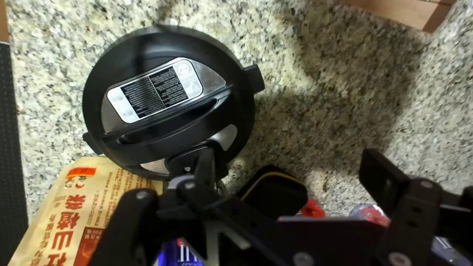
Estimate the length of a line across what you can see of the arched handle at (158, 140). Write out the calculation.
Actual size: about 17.3 cm
Endpoints: (111, 159), (240, 110)
Size in pixels = sqrt((240 - 111)^2 + (159 - 110)^2) = 138 px
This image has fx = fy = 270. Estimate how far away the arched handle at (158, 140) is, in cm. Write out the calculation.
Depth = focal length * actual size / size in pixels = 270 * 17.3 / 138 = 33.8 cm
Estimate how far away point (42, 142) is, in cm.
37.7
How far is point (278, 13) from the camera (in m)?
0.339
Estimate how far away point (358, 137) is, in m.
0.466
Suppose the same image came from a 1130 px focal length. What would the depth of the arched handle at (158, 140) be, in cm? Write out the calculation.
Depth = focal length * actual size / size in pixels = 1130 * 17.3 / 138 = 141.7 cm
